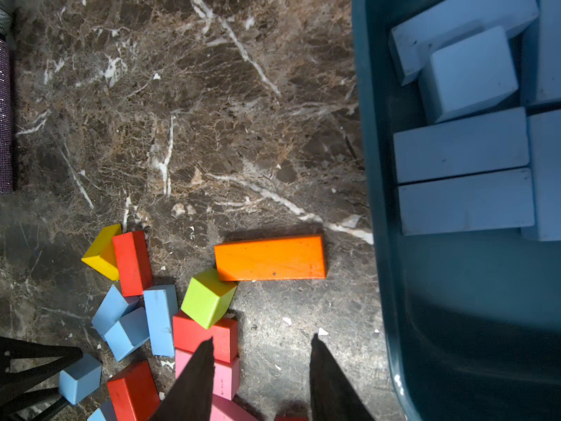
1. Tell me the up/down offset of the blue blocks relative to the end effector's line of sight in the wrist image. Give it in centimeters.
Nudge it 6 centimetres up.
2. What's the remaining forward stroke to the tray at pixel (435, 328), in centimeters?
Around 4 centimetres to go.
3. What's the along-axis gap between the gripper tips and the blue blocks, in centimeters?
7 centimetres or so.
4. Which way to the blue blocks from the tool tip, left or right?
Right, that's it.
